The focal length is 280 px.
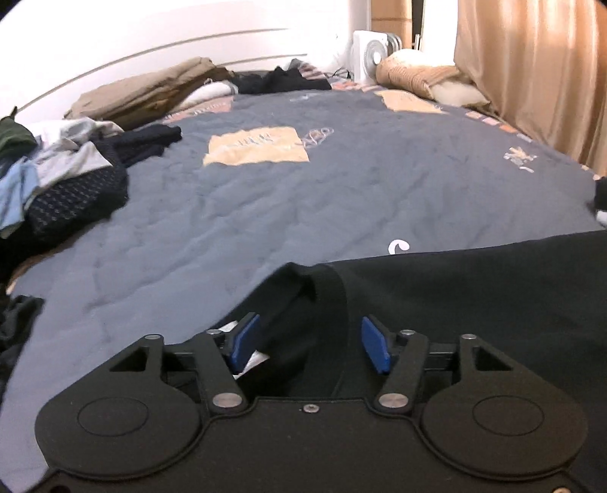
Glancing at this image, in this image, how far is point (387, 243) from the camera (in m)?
0.275

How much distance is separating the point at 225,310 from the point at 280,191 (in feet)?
0.667

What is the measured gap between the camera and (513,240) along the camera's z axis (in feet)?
0.881

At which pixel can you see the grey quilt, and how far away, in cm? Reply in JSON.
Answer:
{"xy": [265, 212], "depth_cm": 33.7}

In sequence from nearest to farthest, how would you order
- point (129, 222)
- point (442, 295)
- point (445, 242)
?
point (442, 295)
point (445, 242)
point (129, 222)

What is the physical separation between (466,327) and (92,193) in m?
0.491

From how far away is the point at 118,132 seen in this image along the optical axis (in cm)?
58.8

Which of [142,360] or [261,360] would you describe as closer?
[142,360]

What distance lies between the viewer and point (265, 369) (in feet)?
0.537

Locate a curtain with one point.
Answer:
(530, 76)

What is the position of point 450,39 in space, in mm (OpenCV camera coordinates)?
(785, -1191, 1124)

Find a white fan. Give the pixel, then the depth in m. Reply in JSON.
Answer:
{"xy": [369, 56], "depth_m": 1.306}

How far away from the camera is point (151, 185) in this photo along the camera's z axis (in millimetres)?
420

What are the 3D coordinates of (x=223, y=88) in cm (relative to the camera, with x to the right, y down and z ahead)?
(-35.1, -64.6, 96.2)

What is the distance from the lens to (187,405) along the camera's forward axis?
57 mm

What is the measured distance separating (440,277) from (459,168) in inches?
10.82

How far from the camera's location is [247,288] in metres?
0.240

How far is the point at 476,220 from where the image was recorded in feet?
0.979

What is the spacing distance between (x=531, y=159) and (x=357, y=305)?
573mm

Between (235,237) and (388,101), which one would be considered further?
(388,101)

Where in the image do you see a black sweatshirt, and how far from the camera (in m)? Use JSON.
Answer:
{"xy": [474, 303], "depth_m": 0.195}
